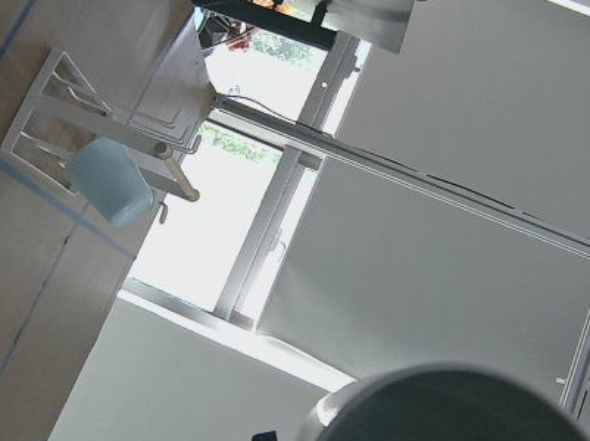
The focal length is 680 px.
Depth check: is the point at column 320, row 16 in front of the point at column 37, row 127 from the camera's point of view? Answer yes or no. no
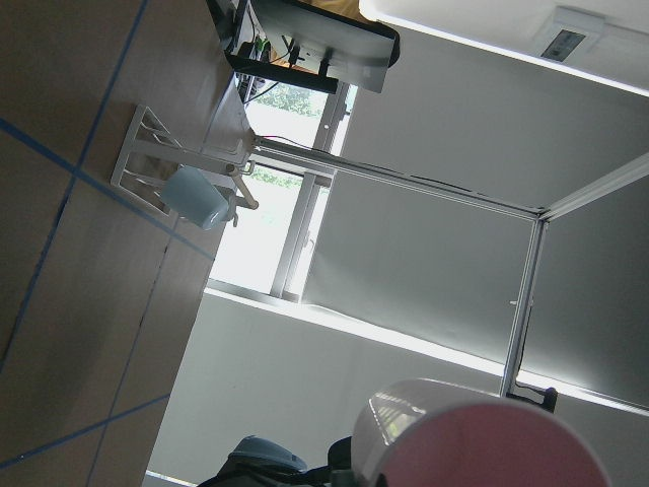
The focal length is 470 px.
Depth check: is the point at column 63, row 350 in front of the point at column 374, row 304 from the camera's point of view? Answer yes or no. yes
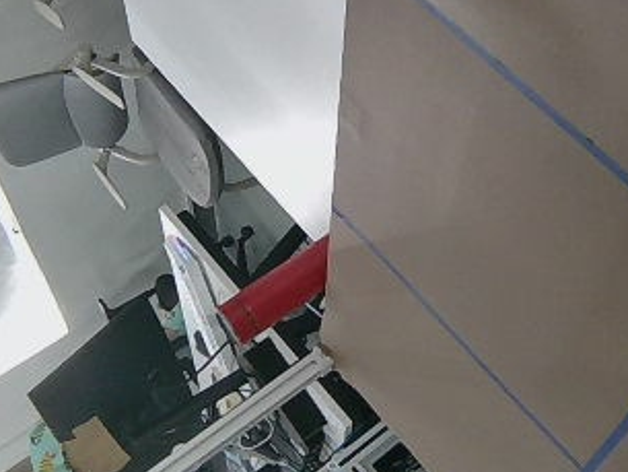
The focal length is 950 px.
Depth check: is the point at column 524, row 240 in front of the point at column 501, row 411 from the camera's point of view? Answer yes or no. yes
